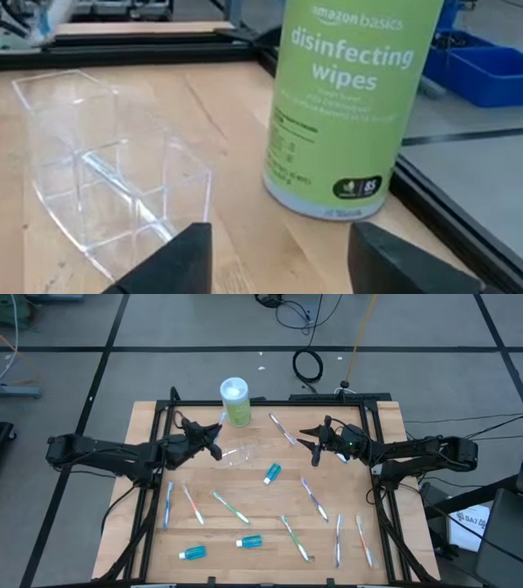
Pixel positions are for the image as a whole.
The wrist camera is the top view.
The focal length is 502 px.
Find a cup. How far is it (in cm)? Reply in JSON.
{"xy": [113, 176], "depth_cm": 41.8}
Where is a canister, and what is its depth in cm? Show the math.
Pixel: (356, 61)
Edges: (279, 51), (419, 79)
Size in the image = √((419 − 279)² + (79 − 51)²) = 143 px
Actual size ≈ 9.9 cm
Distance = focal length × actual size ÷ size in the image = 502 × 9.9 ÷ 143 = 34.8 cm
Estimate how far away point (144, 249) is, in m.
0.346
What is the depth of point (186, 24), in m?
0.782
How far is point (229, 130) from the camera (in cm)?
51.1
